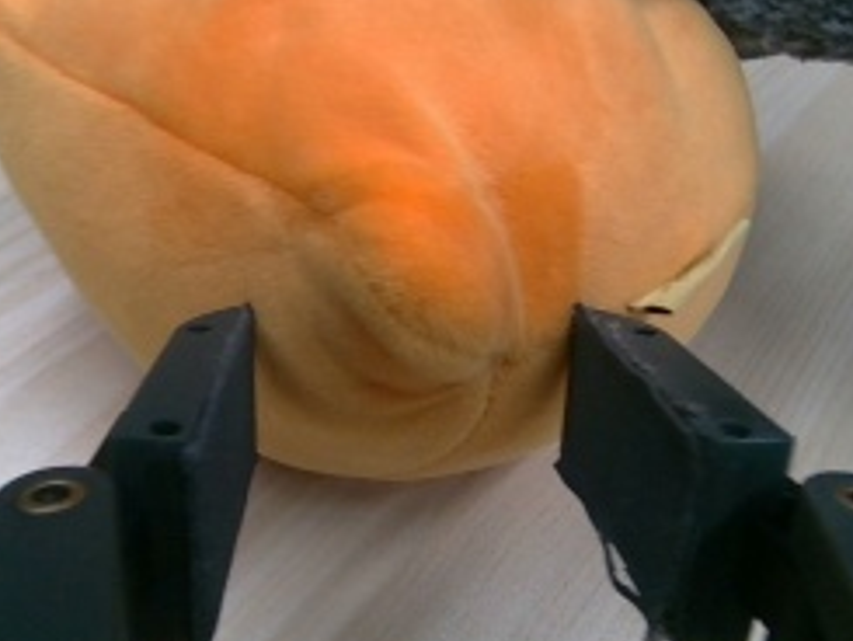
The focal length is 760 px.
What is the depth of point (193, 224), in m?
0.097
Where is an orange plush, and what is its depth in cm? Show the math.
Location: (381, 127)
Endpoints: (19, 195), (750, 195)
Span in pixels = 750 - 19 = 731 px
True span ≈ 10.8 cm
Distance from the camera = focal length · true span / span in pixels = 760 · 10.8 / 731 = 11.2 cm
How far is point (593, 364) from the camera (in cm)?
9.3
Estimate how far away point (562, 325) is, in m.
0.099
